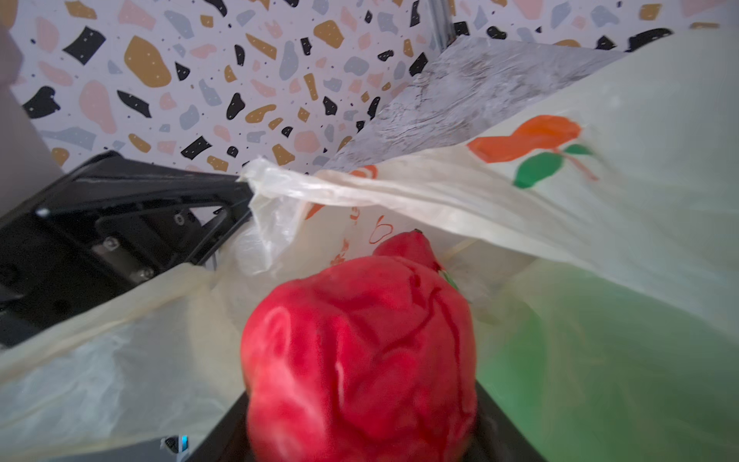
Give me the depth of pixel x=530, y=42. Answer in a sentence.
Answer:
The distance between the lens and pixel x=530, y=42 is 0.490 meters.
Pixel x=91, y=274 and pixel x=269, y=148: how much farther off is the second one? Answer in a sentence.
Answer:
Relative to the camera, pixel x=269, y=148 is deeper than pixel x=91, y=274 by 0.459 meters.
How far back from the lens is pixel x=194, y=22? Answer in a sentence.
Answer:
From the look of it, pixel x=194, y=22 is 0.424 meters from the camera.
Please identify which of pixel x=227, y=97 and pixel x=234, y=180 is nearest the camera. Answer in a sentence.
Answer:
Comparing how far pixel x=227, y=97 and pixel x=234, y=180 are from the camera, the nearer is pixel x=234, y=180.
